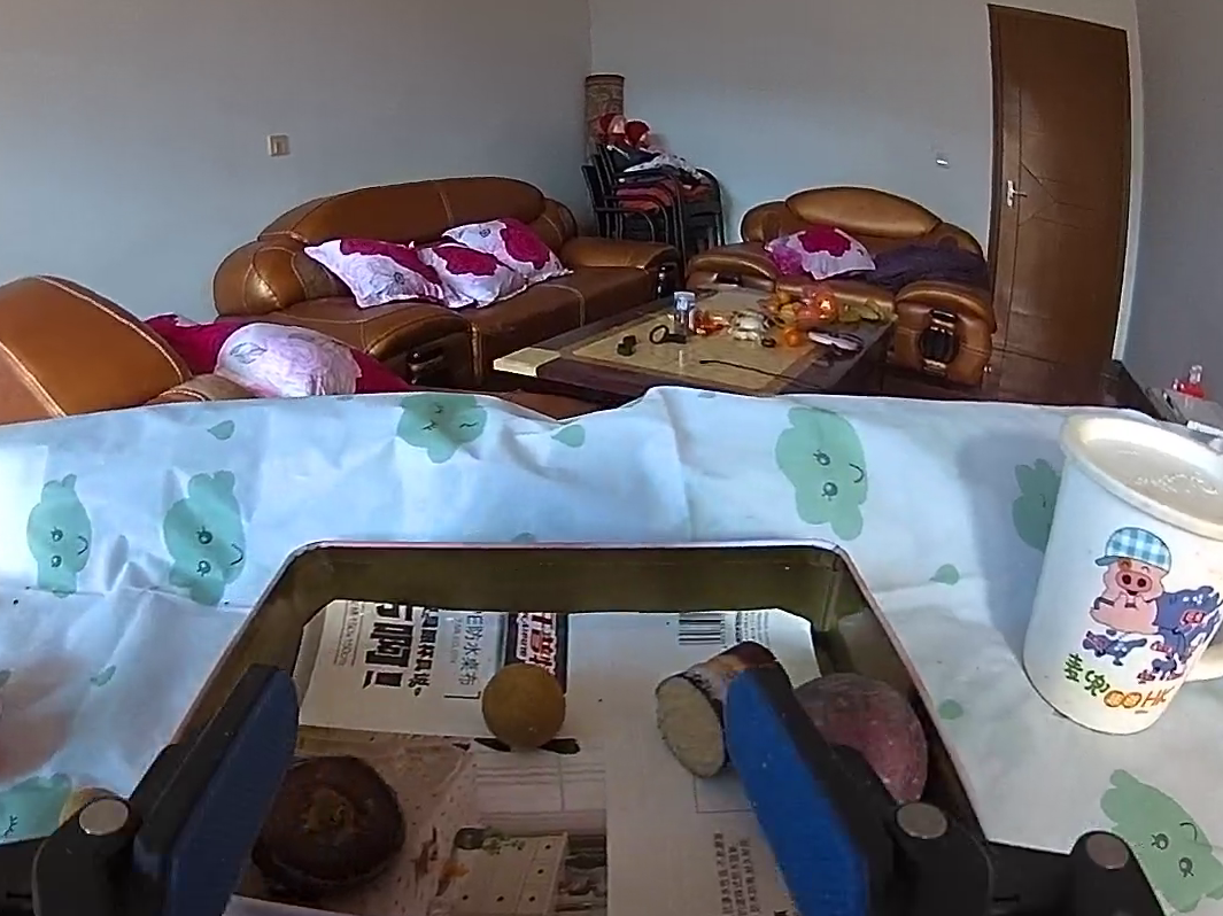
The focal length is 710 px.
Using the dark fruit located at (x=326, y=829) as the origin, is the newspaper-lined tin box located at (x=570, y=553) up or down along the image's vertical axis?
Up
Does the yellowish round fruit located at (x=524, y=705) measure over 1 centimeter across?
Yes
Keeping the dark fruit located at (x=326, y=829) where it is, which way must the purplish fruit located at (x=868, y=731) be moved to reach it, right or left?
Left
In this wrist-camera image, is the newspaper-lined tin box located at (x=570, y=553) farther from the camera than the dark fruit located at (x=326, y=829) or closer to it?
Farther
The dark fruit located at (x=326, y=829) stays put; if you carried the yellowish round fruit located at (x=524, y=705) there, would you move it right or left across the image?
Left
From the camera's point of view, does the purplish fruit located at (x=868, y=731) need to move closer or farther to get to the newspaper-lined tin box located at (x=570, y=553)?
Farther
